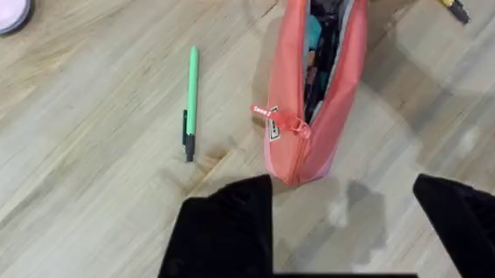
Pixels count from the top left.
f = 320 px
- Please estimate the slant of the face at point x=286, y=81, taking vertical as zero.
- 23°
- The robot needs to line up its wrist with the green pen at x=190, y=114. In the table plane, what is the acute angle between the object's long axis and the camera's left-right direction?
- 88°
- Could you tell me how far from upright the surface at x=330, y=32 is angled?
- 60°
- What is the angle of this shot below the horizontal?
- 78°
